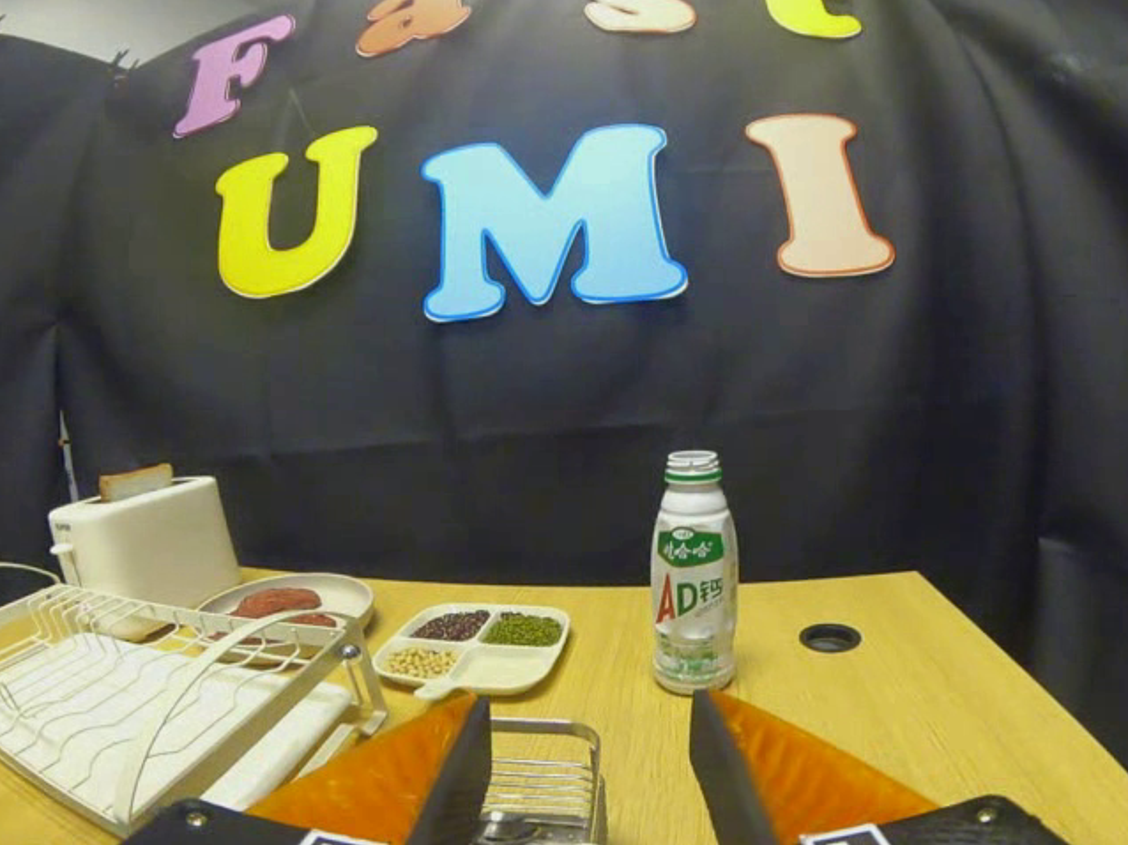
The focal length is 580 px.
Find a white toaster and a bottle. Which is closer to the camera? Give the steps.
White toaster: pixel (145, 547), depth: about 46.3 cm
Bottle: pixel (695, 538), depth: about 37.1 cm
Comparison: 37.1 < 46.3
Closer: bottle
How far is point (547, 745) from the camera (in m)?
0.342
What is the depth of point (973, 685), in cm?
34.4
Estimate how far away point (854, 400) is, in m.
0.680
